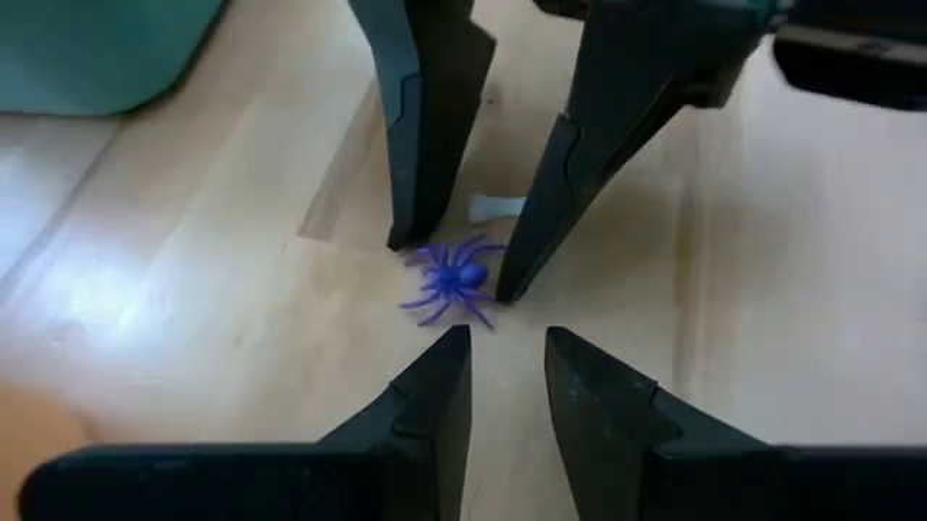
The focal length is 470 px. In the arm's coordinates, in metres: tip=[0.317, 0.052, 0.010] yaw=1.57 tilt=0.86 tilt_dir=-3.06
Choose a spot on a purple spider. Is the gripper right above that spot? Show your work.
Purple spider: pixel (458, 274)
Spot straight below the gripper: (512, 369)
Offset right in the image ~ -0.014 m
Offset up in the image ~ 0.028 m
Image right, in the arm's axes = (cos(yaw), sin(yaw)) = (cos(1.57), sin(1.57)) = (0.001, 1.000)
Image up, in the arm's axes = (-sin(yaw), cos(yaw)) = (-1.000, 0.001)
Move = offset right * image right + offset up * image up = -0.014 * (0.001, 1.000) + 0.028 * (-1.000, 0.001) = (-0.028, -0.014) m
New position = tip + move = (0.317, 0.052) + (-0.028, -0.014) = (0.289, 0.038) m
Distance to move = sqrt((-0.028)**2 + (-0.014)**2) = 0.031 m
Lined up (within 0.02 m)? 0.031 >= 0.02, so no
